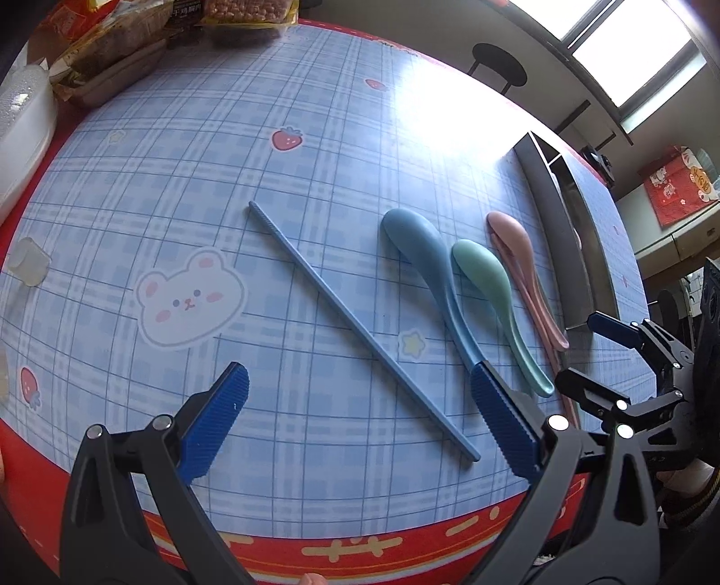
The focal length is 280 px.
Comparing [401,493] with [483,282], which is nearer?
[401,493]

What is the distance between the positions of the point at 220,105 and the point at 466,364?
28.7cm

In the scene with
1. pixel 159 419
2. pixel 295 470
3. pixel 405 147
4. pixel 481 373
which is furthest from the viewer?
pixel 405 147

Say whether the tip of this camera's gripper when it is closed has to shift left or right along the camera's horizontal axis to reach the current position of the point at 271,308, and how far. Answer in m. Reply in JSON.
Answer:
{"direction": "left", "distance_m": 0.048}

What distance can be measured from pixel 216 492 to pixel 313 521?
0.06 metres

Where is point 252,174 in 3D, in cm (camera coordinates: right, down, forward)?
(-7.4, -7.9, 17.1)

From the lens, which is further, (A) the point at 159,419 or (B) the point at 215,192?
(B) the point at 215,192

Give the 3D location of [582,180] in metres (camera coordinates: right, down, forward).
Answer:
(0.490, -0.240, 0.431)

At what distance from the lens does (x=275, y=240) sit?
162mm

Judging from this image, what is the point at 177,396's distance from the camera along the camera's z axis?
11.5cm

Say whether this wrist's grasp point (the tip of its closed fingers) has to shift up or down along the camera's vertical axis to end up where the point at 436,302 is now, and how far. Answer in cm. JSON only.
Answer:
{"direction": "up", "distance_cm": 2.6}

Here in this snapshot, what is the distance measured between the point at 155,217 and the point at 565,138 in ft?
6.08

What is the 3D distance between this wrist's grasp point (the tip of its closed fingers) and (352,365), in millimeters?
24

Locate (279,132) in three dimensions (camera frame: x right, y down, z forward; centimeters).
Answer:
(-6.4, -12.6, 19.2)

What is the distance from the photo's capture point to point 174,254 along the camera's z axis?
0.14 meters

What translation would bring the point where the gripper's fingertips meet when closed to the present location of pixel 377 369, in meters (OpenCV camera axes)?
(0.010, 0.011, 0.026)

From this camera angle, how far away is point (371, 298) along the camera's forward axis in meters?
0.17

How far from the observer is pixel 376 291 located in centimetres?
17.3

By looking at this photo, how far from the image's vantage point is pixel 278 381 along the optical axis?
0.447 ft

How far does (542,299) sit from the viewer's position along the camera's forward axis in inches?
8.67

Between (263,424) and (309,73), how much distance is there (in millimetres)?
325

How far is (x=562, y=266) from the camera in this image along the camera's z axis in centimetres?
24.4

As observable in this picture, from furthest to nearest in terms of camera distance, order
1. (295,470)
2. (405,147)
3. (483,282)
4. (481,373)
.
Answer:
(405,147) > (483,282) > (295,470) > (481,373)

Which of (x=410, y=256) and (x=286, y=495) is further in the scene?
(x=410, y=256)

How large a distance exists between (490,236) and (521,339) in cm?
9.5

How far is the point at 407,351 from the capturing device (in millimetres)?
166

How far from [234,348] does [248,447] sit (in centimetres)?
5.4
